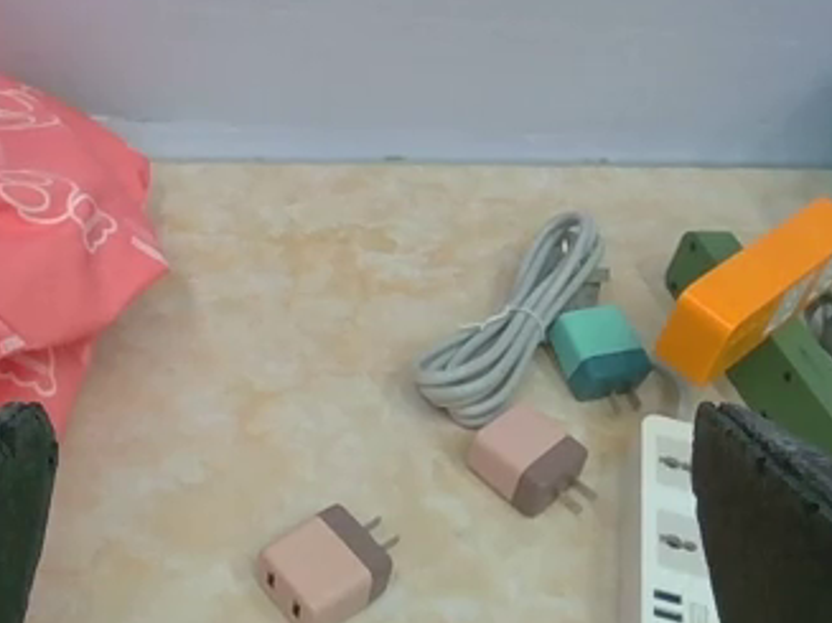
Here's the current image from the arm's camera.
### Tell me the distance between the teal plug seen at (594, 342) and the yellow plug seen at (767, 283). (Unit: cm)
Best guess: 9.6 centimetres.

### How far should the jaws open to grab the teal plug seen at (594, 342)? (Unit: cm)
Approximately 4.5 centimetres.

### Give me the range from the camera to the yellow plug seen at (767, 283). (Unit: cm)
Looks like 55.6 centimetres.

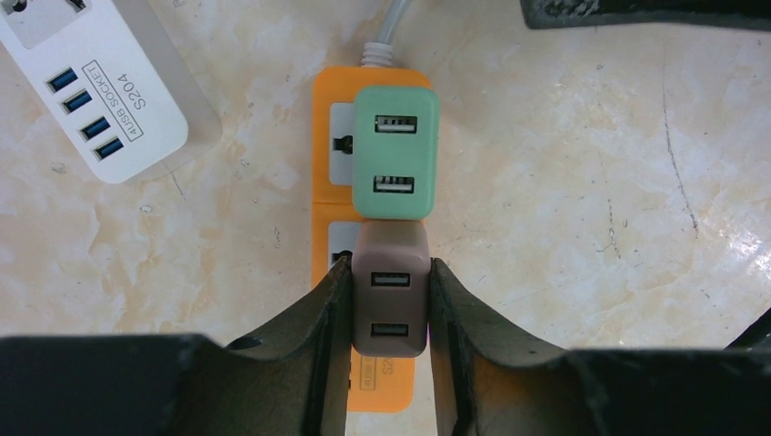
### Tell me the distance between the orange power strip seen at (381, 376) and the green adapter seen at (395, 109). (Unit: cm)
Best guess: 12.8 centimetres.

### How far should the jaws open to grab the green adapter? (Unit: cm)
Approximately 2.5 centimetres.

### Give me the range from the camera to the orange power strip. (Unit: cm)
Looks like 18.5 centimetres.

